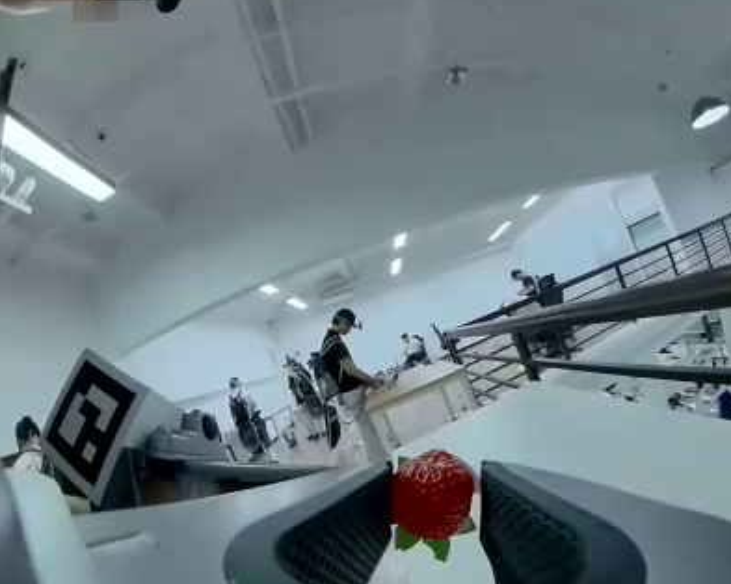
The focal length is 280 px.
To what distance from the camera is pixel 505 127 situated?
10.151 ft

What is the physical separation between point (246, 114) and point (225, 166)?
70.6cm

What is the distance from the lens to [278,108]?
8.312 feet

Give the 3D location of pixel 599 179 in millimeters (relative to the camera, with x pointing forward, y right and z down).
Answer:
(3135, 3303, -1816)

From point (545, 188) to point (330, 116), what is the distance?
275.9 cm

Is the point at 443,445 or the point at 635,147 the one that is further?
the point at 635,147

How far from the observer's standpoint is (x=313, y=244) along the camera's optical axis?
305.2 centimetres

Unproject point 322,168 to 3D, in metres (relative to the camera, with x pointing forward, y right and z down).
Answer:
(3.098, -0.500, -1.352)

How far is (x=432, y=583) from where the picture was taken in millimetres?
297

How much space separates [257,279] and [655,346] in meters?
5.088

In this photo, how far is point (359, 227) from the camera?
3.068 metres

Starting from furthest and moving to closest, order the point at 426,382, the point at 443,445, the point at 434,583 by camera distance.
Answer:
1. the point at 426,382
2. the point at 443,445
3. the point at 434,583

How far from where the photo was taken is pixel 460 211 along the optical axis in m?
3.087

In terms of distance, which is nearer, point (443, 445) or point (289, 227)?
point (443, 445)

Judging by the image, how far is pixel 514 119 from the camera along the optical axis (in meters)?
3.085

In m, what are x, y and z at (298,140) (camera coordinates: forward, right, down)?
(3.070, -0.789, -1.671)

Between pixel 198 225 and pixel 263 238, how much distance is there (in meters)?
0.798

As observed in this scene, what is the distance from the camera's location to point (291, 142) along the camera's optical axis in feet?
9.821

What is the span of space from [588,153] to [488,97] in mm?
1704

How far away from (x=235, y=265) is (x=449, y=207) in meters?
2.410

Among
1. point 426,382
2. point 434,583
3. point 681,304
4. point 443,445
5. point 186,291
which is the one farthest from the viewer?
point 186,291

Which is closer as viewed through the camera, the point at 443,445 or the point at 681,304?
the point at 681,304

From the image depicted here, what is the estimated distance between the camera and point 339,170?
10.167ft
